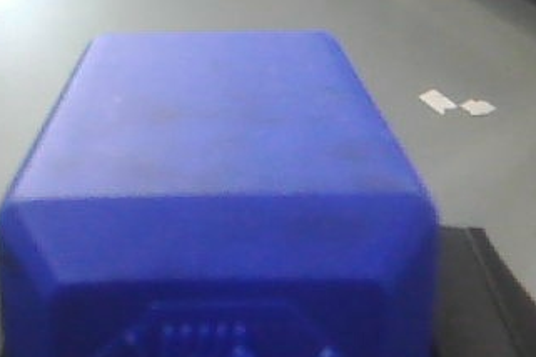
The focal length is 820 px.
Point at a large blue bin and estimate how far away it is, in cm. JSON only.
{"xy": [216, 224], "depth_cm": 8.2}
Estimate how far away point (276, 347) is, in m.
0.077
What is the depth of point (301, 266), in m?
0.077
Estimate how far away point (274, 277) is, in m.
0.076
